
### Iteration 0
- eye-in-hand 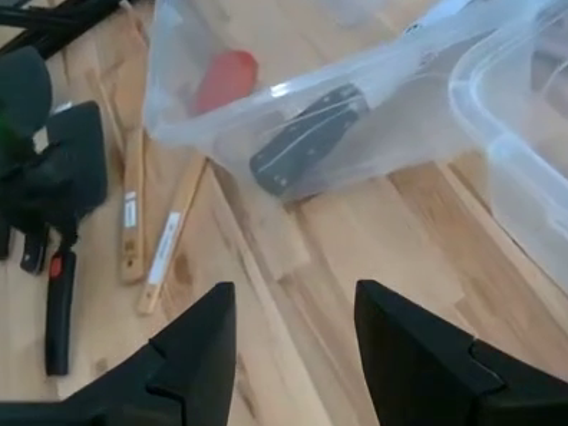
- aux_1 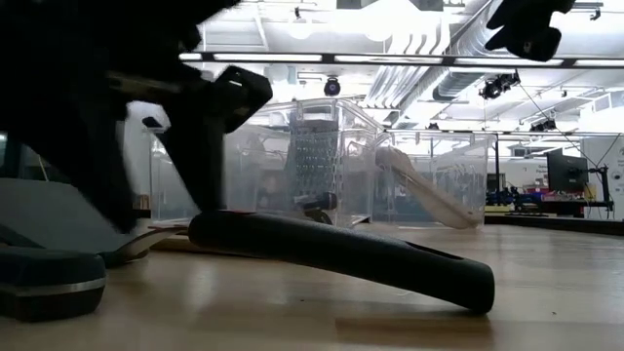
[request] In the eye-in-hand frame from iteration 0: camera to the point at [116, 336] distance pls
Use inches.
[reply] 16.4

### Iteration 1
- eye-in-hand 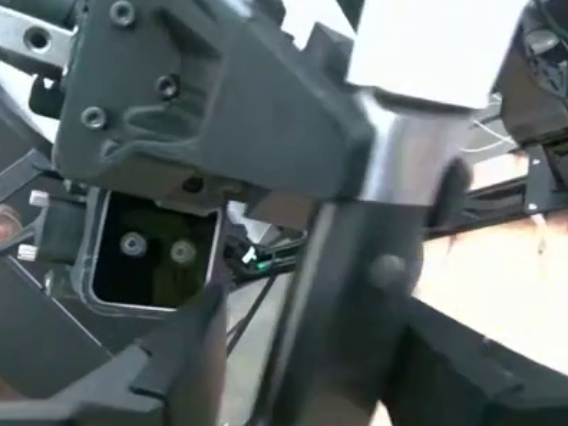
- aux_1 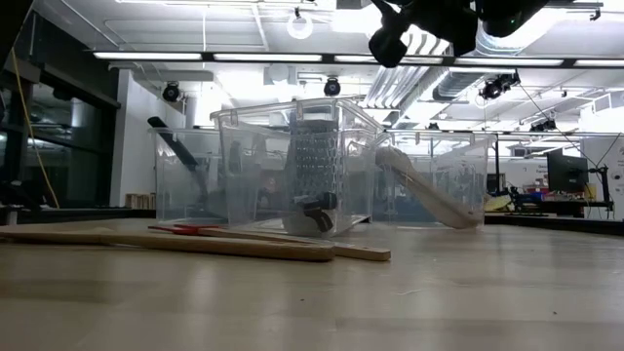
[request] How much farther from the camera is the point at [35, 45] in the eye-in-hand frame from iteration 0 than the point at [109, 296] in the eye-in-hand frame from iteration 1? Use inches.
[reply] 20.0
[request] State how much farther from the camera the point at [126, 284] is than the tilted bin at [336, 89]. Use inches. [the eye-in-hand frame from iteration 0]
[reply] 6.6
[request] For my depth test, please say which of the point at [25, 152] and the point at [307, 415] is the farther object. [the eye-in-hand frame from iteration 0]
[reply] point at [25, 152]
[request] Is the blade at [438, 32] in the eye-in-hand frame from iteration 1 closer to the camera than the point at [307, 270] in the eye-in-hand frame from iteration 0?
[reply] Yes.
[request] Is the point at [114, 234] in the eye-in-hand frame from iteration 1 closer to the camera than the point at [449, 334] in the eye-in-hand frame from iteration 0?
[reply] No.
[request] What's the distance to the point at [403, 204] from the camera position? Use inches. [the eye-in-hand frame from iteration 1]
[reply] 2.9
